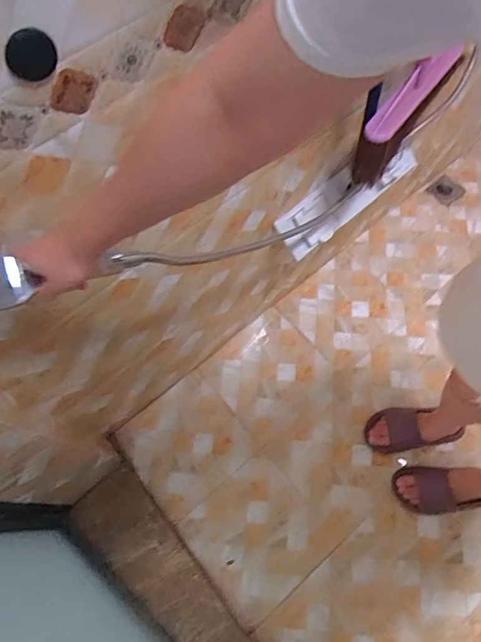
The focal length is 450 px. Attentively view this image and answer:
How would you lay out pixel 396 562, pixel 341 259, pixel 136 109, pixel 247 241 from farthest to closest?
pixel 341 259
pixel 396 562
pixel 247 241
pixel 136 109

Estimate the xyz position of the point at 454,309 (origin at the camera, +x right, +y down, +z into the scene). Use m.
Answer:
(0.337, -0.019, 0.688)

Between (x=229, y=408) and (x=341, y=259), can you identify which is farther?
(x=341, y=259)

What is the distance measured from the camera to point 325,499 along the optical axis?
1.159m

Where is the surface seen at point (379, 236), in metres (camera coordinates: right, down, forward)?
(0.450, -0.271, 1.419)

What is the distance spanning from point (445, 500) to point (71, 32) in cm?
118.1

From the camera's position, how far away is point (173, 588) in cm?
108.1

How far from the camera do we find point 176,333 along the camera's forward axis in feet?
3.549

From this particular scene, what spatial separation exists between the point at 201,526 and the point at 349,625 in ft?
1.348

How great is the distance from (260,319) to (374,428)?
17.82 inches

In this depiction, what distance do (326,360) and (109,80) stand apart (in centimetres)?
94.4

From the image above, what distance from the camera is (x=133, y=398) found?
1203 millimetres

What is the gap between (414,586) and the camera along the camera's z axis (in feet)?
3.483

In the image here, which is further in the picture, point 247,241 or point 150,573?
point 150,573

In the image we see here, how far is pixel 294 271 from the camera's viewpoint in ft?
4.273

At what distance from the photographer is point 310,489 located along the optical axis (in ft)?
3.832

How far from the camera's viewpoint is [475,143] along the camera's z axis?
1.434m

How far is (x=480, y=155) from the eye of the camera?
1.442 meters

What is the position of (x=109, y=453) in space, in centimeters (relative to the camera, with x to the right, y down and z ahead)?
(-32.5, 33.3, 116.7)

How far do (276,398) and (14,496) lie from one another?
0.653 metres

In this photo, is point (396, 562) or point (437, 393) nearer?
point (396, 562)

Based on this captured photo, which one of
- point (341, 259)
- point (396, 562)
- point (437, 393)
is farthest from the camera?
point (341, 259)

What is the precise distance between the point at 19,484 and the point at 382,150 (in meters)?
0.916
